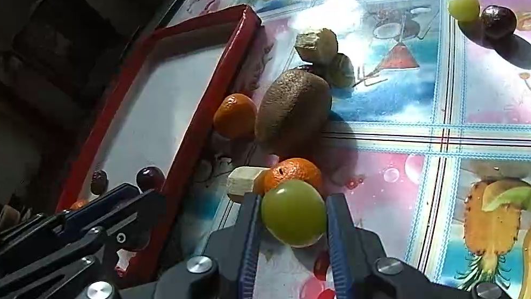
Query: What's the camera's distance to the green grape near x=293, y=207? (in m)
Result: ~0.110m
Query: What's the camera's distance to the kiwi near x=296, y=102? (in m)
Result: ~0.211m
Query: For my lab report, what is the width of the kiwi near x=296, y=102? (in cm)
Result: ~4.4cm
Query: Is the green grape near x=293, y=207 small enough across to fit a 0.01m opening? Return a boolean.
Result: False
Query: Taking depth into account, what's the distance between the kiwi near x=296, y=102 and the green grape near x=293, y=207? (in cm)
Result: ~10.9cm
